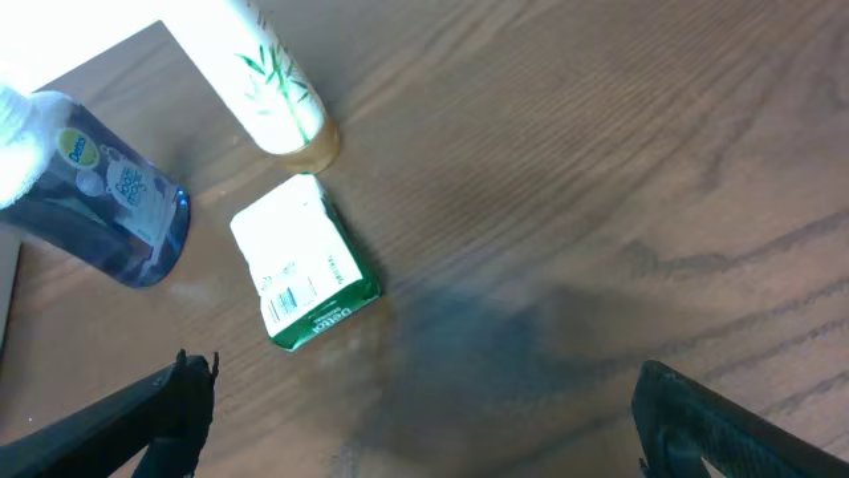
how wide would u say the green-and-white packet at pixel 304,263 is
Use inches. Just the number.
2.1
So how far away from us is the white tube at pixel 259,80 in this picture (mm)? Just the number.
235
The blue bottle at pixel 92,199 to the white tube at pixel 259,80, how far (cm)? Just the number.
11.3
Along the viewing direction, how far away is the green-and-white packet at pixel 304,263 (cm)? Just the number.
21.4
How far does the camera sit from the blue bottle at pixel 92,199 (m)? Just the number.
0.234
